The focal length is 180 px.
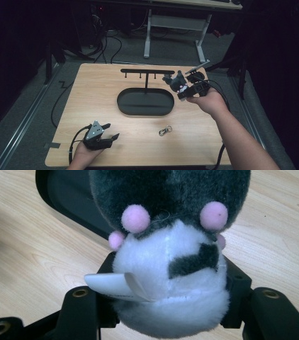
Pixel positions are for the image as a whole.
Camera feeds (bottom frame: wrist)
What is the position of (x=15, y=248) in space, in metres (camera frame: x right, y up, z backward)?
(-0.249, 0.013, -0.325)

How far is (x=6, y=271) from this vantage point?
0.32 meters

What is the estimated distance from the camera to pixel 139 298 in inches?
2.59

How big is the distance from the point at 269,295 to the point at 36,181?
377mm

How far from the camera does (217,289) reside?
0.236ft

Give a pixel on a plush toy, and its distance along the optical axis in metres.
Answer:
(169, 240), 0.066 metres

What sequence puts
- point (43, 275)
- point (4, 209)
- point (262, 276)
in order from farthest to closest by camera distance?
point (4, 209), point (43, 275), point (262, 276)

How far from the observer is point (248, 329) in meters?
0.07

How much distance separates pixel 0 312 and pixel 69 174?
0.914 ft

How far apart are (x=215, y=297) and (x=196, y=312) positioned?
1.0 centimetres

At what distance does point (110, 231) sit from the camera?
0.30 metres

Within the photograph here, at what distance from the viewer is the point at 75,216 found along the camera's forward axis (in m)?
0.32

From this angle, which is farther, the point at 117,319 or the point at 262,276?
the point at 262,276

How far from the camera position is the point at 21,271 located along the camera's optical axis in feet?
1.04

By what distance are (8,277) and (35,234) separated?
3.66 inches

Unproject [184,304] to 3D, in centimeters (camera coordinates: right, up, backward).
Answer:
(1.3, -1.9, -6.7)

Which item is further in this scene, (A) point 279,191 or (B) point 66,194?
(B) point 66,194

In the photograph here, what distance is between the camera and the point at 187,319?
0.221 feet
